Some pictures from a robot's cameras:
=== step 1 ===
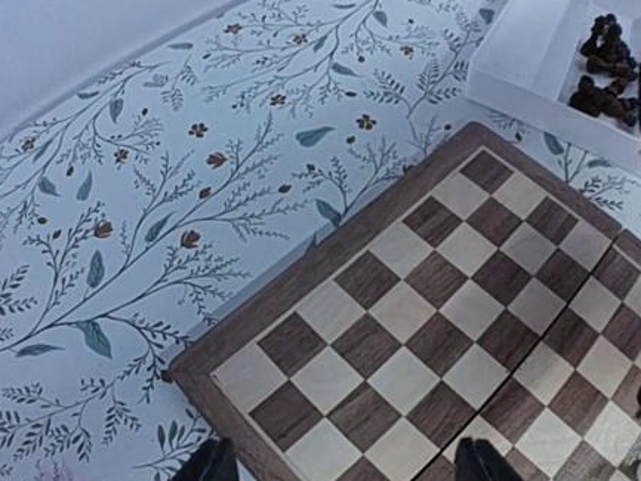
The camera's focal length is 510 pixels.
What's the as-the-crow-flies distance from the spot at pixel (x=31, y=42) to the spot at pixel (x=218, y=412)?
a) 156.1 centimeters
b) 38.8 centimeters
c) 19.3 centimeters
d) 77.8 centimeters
b
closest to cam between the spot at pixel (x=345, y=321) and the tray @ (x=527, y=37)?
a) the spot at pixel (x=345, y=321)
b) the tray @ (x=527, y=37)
a
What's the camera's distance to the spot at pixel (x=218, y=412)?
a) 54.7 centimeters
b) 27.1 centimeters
b
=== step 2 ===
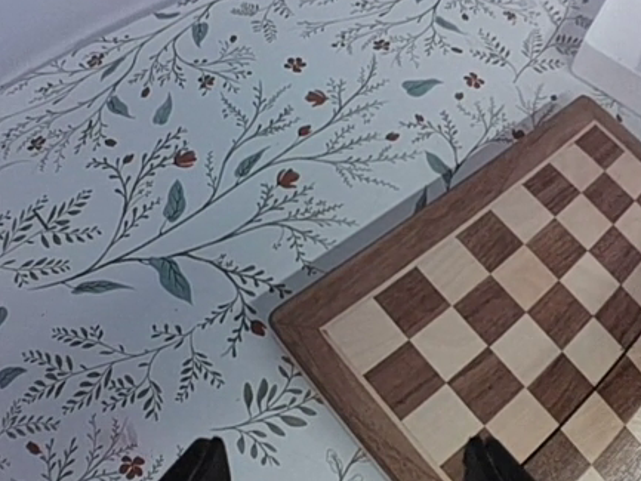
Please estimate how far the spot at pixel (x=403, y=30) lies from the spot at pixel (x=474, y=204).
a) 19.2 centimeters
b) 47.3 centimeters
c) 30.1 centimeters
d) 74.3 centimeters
a
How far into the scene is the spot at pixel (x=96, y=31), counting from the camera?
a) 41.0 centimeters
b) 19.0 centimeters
a
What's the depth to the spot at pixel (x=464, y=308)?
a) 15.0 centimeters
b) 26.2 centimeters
b
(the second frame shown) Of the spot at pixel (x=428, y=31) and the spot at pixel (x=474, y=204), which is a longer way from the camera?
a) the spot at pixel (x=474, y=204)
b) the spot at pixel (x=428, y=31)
b
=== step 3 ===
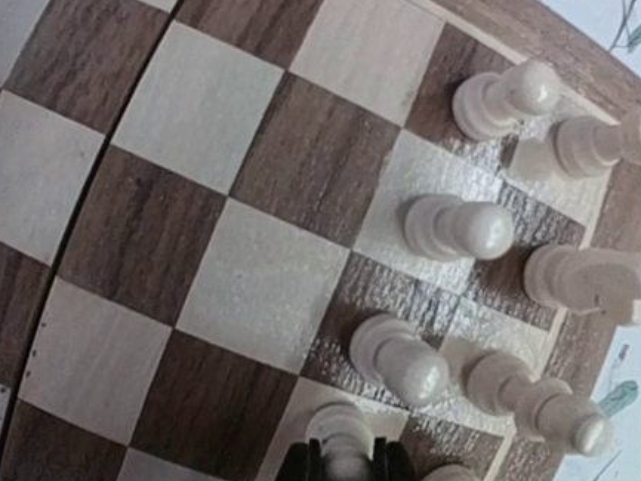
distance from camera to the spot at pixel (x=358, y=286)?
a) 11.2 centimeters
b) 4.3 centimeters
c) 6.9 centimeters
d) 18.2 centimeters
a
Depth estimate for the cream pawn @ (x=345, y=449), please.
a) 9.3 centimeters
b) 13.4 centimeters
a
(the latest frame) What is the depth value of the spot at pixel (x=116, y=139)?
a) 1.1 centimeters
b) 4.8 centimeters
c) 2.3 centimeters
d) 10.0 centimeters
d
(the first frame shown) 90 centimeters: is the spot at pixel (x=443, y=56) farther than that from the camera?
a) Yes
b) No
b
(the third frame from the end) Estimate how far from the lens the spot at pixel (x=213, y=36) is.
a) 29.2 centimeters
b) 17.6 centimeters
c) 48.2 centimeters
c
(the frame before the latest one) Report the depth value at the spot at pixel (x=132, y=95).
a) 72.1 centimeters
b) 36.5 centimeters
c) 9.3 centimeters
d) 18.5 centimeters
b
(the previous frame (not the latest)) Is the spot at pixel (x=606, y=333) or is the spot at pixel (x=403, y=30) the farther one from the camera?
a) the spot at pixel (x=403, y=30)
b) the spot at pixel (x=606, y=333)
a
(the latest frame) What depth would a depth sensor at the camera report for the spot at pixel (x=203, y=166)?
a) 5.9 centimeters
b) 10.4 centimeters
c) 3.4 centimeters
b
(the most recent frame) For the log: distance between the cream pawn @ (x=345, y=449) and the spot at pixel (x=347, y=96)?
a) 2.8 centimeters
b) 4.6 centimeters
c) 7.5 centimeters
c
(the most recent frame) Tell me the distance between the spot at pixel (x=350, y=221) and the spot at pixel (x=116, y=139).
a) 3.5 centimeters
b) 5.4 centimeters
b
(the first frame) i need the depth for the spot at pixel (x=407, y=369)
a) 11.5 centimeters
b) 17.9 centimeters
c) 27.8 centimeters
c
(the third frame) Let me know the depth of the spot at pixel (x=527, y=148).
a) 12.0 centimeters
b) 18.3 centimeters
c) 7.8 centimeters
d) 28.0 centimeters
a
